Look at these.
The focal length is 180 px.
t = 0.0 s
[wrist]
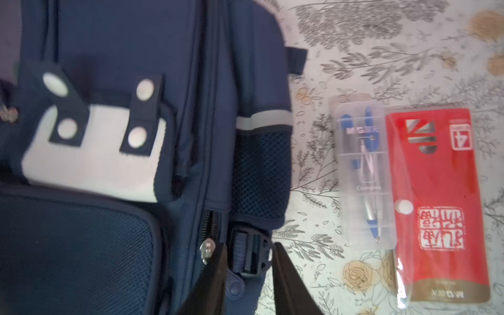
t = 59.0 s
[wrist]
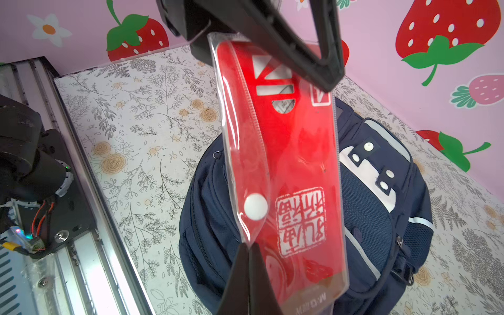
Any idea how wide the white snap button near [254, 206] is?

approximately 0.013 m

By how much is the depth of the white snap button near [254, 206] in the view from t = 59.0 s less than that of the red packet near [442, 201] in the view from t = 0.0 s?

0.068 m

